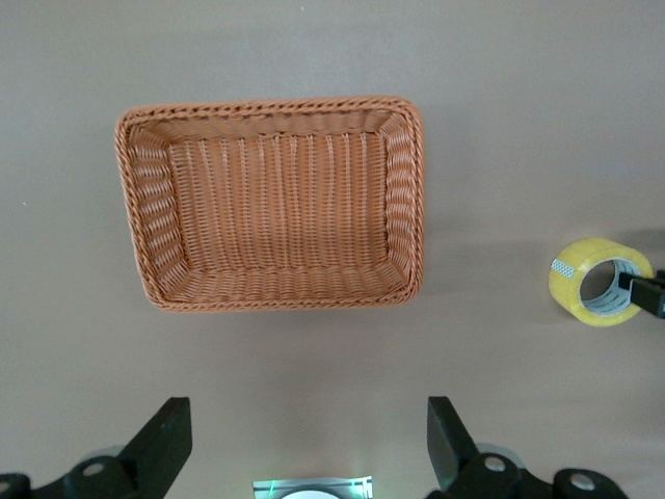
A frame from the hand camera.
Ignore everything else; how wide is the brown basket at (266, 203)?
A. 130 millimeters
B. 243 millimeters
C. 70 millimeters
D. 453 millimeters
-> B
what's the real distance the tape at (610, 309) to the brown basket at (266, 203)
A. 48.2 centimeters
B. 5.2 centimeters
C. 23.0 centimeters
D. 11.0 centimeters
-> A
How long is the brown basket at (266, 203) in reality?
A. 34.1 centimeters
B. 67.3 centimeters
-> A
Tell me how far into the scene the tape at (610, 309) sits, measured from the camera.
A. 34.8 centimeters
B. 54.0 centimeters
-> B
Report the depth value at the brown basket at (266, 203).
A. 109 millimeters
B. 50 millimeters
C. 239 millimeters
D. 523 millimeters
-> D
